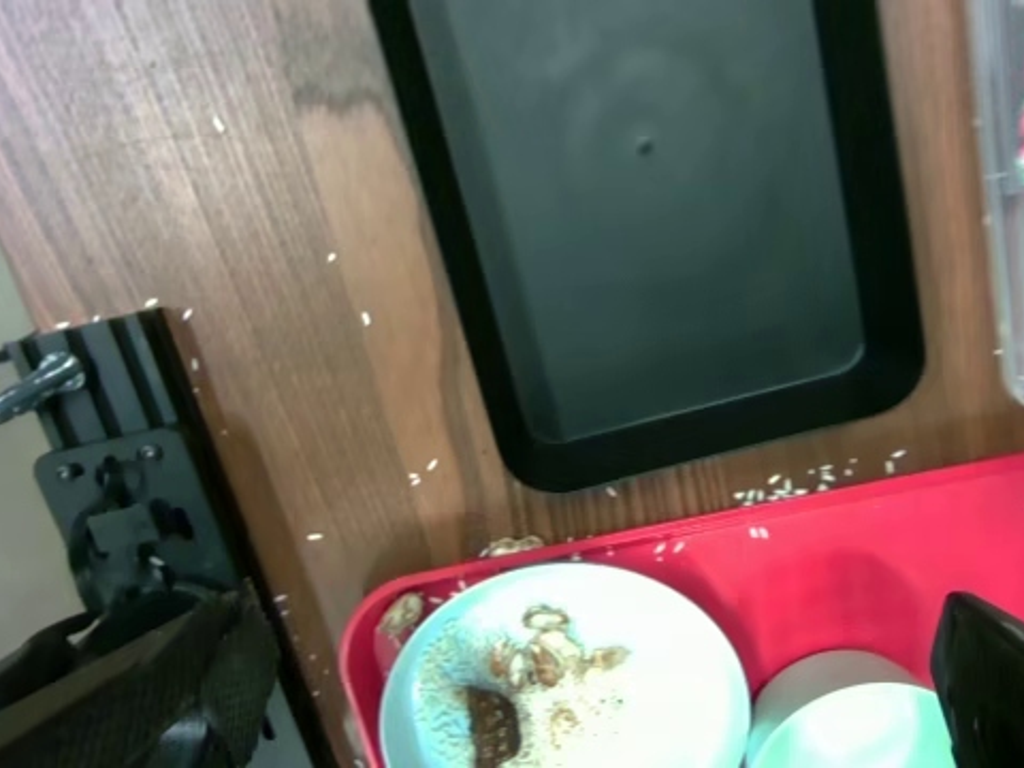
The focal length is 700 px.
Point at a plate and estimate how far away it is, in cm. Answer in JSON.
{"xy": [560, 683], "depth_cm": 35.4}
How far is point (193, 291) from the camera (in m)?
0.31
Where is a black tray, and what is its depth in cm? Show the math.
Location: (645, 214)
Edge pixels: (443, 253), (894, 139)
Size in the image = √((894 - 443)² + (253 - 139)²) = 465 px
Physical size ≈ 20.7 cm
Distance from the camera = focal length × physical size / size in the image = 700 × 20.7 / 465 = 31.2 cm
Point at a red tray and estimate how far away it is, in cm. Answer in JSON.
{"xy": [944, 532], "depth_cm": 35.8}
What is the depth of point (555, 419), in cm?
33.4
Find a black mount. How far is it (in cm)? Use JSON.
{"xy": [122, 470], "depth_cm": 30.8}
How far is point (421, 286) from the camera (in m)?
0.32
